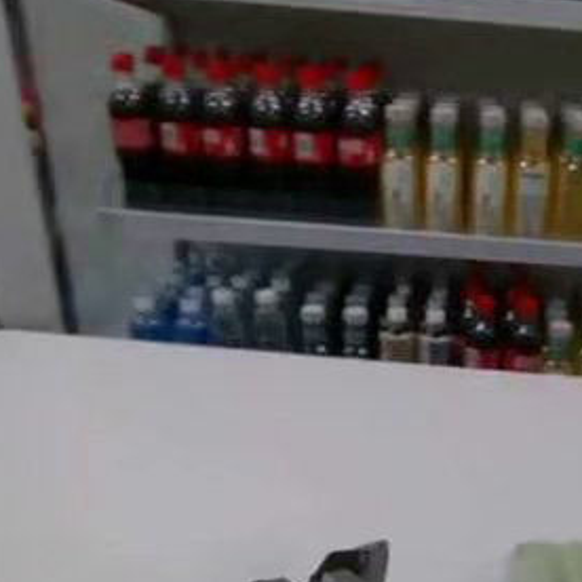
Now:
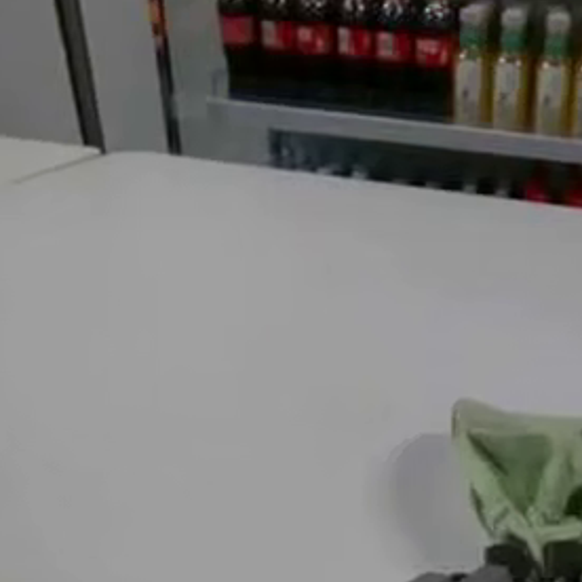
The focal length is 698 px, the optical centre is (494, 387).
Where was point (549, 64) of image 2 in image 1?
[485, 161]
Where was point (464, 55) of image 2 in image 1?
[393, 155]
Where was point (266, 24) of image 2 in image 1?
[166, 126]
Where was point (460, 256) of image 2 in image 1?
[454, 485]
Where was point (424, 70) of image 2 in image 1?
[349, 172]
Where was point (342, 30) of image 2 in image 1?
[254, 131]
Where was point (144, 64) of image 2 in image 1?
[27, 162]
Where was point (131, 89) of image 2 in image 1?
[13, 189]
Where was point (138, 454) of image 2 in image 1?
out of view
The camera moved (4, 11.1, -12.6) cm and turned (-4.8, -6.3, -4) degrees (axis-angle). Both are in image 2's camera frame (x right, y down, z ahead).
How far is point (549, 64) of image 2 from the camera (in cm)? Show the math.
Match in image 1: (485, 161)
Lens distortion: small
With the camera's turn undone = (485, 161) rotated by (4.8, 6.3, 4) degrees = (581, 95)
Disparity in x = 581 - 549 = 32 px
Pixels from centre = 581 - 494 = 87 px
Depth = (focal length * move right - pixels from centre * move ahead) / disparity = (698 * 4 - 87 * (-12.6)) / 32 = (2792 - (-1096.2)) / 32 = 3888.2 / 32 = 121.5 cm
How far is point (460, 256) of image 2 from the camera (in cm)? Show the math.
Match in image 1: (454, 485)
Lens distortion: small
With the camera's turn undone = (454, 485) rotated by (4.8, 6.3, 4) degrees = (526, 426)
Disparity in y = 426 - 256 = 170 px
Pixels from centre = 426 - 387 = 39 px
Depth = (focal length * move down - pixels from centre * move ahead) / disparity = (698 * 11.1 - 39 * (-12.6)) / 170 = (7747.8 - (-491.4)) / 170 = 8239.2 / 170 = 48.5 cm
